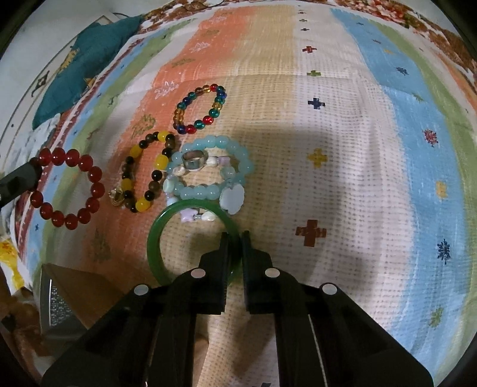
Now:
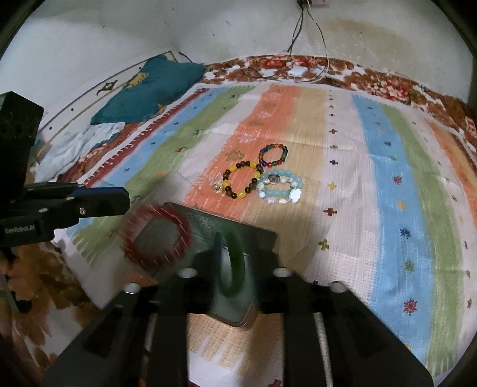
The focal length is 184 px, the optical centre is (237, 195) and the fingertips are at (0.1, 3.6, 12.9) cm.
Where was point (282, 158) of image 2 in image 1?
[214, 110]
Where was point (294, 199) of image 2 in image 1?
[232, 207]
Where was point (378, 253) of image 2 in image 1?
[397, 314]
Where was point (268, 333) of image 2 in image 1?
out of view
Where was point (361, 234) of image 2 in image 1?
[375, 281]
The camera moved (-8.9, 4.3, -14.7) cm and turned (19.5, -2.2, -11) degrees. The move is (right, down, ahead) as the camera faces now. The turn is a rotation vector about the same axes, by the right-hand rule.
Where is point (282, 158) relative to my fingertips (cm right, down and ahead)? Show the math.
Same point in image 1: (214, 110)
Lens distortion: small
Corrected for the turn = (214, 110) rotated by (-19.5, 2.2, 11) degrees = (232, 176)
Shift in x = 232 − 282 = -50 px
Pixels from centre = 232 − 237 = -5 px
Depth = (focal length × move right − pixels from centre × move ahead) ÷ shift = (184 × (-8.9) − (-5) × (-14.7)) ÷ (-50) = (-1637.6 − 73.5) ÷ (-50) = -1711.1 ÷ (-50) = 34.2 cm
Right of the camera ≈ 8.6 cm
Down from the camera ≈ -7.1 cm
From the fingertips = (right, down, depth) − fingertips = (8.6, -7.1, 34.2) − (0.1, 3.6, 12.9) = (8.5, -10.7, 21.3) cm
Is that point where the fingertips would close? no
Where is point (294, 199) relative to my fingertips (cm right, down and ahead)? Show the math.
Same point in image 1: (232, 207)
Lens distortion: small
Corrected for the turn = (232, 207) rotated by (-19.5, 2.2, 11) degrees = (230, 273)
Shift in y = 273 − 199 = 74 px
Pixels from centre = 273 − 195 = 78 px
Depth = (focal length × move down − pixels from centre × move ahead) ÷ shift = (184 × 4.3 − 78 × (-14.7)) ÷ 74 = (791.2 − (-1146.6)) ÷ 74 = 1937.8 ÷ 74 = 26.2 cm
Right of the camera ≈ 8.3 cm
Down from the camera ≈ 0.6 cm
From the fingertips = (right, down, depth) − fingertips = (8.3, 0.6, 26.2) − (0.1, 3.6, 12.9) = (8.2, -3.0, 13.3) cm
Is that point where the fingertips would close? no
